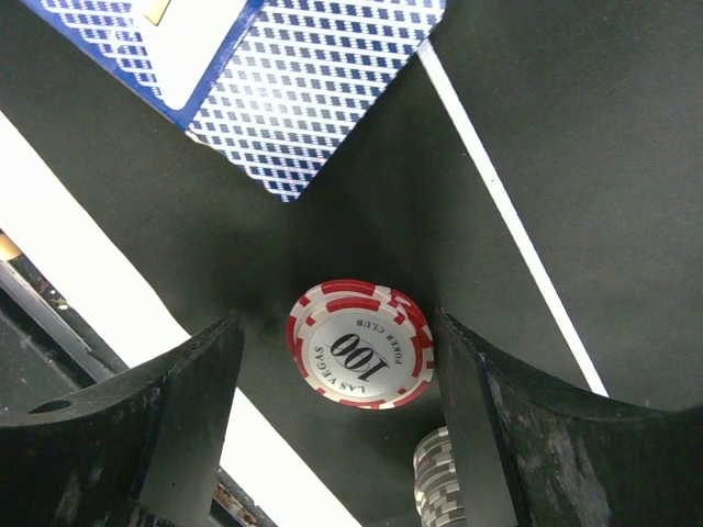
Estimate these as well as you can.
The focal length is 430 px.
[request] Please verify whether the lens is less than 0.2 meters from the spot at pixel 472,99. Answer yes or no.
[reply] Yes
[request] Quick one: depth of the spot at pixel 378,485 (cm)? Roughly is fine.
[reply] About 19 centimeters
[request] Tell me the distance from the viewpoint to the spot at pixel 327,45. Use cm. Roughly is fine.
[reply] About 10 centimeters
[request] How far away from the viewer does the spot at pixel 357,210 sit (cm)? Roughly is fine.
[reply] About 14 centimeters
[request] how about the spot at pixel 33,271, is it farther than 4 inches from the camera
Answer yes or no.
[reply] Yes
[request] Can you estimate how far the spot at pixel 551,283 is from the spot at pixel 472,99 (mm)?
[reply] About 65 millimeters
